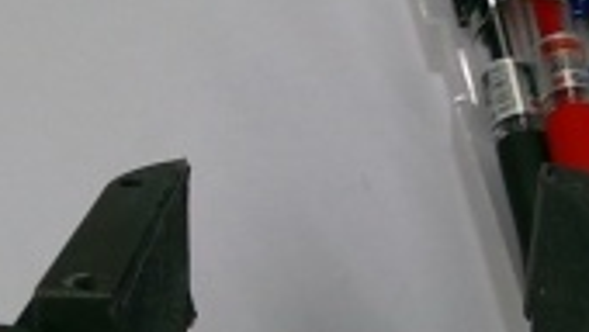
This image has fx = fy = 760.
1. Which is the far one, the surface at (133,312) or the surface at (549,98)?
The surface at (549,98) is the more distant one.
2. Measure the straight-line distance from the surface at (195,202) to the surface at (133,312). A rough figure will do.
Straight line: 11 centimetres.
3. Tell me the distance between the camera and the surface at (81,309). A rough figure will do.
Somewhere near 7 centimetres.
